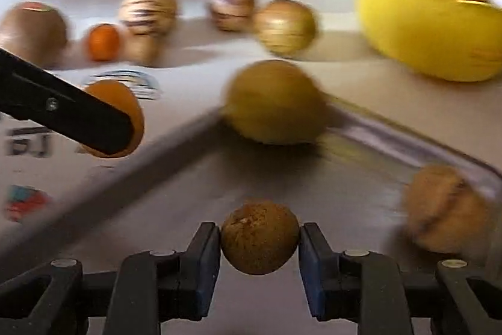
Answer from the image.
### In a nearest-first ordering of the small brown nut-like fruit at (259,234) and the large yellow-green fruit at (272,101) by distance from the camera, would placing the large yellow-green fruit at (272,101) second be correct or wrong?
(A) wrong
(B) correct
(B) correct

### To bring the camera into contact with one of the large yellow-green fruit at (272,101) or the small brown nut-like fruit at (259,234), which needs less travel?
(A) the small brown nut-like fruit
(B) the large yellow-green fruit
(A) the small brown nut-like fruit

